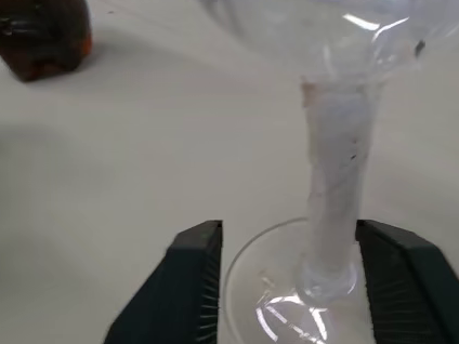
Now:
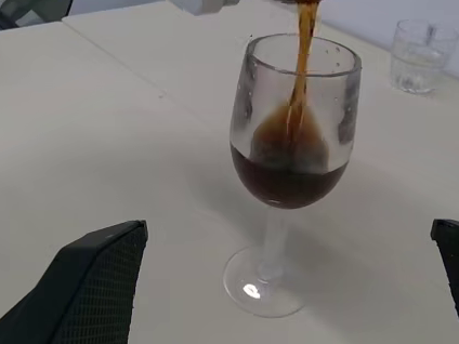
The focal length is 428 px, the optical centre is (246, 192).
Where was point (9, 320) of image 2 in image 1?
on the gripper
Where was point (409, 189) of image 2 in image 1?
out of view
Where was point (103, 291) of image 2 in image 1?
on the gripper
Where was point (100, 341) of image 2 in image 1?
on the gripper
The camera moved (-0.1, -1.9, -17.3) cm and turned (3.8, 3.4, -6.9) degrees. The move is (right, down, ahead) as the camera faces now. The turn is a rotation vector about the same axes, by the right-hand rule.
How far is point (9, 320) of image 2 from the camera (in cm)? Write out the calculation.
In image 1: it moves with the camera, so can't triangulate
Estimated depth ≈ 6.2 cm
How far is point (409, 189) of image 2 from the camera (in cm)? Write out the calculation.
In image 1: out of view, so can't triangulate
Estimated depth ≈ 42.9 cm
